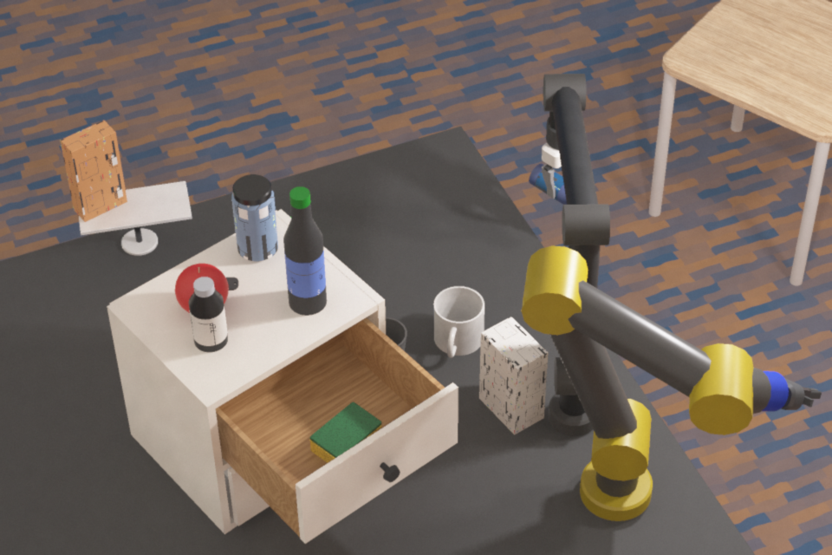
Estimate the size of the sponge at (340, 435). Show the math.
Physical span ≈ 10.5 cm
Edge pixels: (317, 454), (369, 413)
Apparent span = sqrt((369 - 317)^2 + (454 - 413)^2) = 66 px
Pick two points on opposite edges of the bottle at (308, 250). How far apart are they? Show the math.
Physical span ≈ 5.9 cm
Edge pixels: (284, 252), (323, 249)
Apparent span = sqrt((323 - 284)^2 + (252 - 249)^2) = 39 px
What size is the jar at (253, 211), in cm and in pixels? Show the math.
Physical span ≈ 14.4 cm
Edge pixels: (250, 174), (259, 260)
Apparent span = sqrt((259 - 250)^2 + (260 - 174)^2) = 86 px
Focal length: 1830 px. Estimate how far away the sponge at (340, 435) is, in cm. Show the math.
Depth = focal length * physical span / apparent span = 1830 * 10.5 / 66 = 291.1 cm
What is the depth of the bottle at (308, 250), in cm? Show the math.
Depth = focal length * physical span / apparent span = 1830 * 5.9 / 39 = 276.8 cm
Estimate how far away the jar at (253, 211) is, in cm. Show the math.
Depth = focal length * physical span / apparent span = 1830 * 14.4 / 86 = 306.4 cm
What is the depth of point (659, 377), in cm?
261.7
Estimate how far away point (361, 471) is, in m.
2.72
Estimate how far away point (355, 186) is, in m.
3.51
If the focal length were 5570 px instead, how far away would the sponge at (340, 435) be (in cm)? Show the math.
Depth = focal length * physical span / apparent span = 5570 * 10.5 / 66 = 886.1 cm
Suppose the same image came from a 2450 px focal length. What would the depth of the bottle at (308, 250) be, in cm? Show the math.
Depth = focal length * physical span / apparent span = 2450 * 5.9 / 39 = 370.6 cm
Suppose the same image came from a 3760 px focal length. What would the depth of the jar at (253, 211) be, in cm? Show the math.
Depth = focal length * physical span / apparent span = 3760 * 14.4 / 86 = 629.6 cm
